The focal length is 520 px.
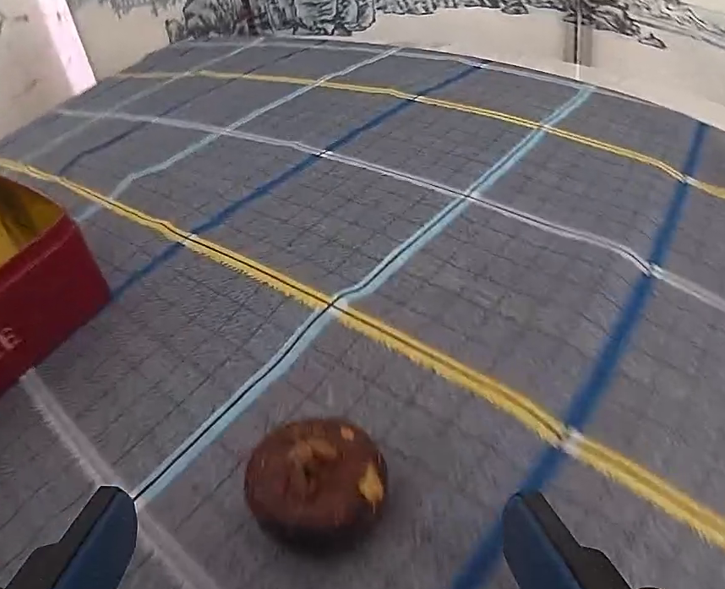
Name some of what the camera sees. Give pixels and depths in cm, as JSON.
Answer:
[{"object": "dark brown fruit", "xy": [314, 482], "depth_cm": 13.2}]

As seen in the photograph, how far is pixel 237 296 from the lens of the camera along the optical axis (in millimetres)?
226

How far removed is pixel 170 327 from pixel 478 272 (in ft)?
0.448

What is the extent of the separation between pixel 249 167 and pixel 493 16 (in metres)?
0.442

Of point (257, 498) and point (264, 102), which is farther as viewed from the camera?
point (264, 102)

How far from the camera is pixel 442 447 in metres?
0.160

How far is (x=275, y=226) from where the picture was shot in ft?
0.878

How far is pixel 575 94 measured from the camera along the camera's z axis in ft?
1.254

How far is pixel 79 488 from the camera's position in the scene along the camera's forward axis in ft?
0.519

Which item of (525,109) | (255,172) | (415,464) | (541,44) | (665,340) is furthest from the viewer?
(541,44)

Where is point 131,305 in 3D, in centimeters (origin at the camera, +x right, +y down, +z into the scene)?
(-11.0, 0.4, 23.3)

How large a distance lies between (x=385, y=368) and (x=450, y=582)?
0.082 meters

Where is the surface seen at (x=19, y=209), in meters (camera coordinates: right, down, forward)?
(-0.222, -0.062, 0.286)

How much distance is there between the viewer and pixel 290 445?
5.65 inches

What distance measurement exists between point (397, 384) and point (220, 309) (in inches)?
3.45

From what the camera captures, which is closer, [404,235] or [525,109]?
[404,235]

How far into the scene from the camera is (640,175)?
0.916ft

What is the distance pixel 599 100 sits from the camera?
372 millimetres
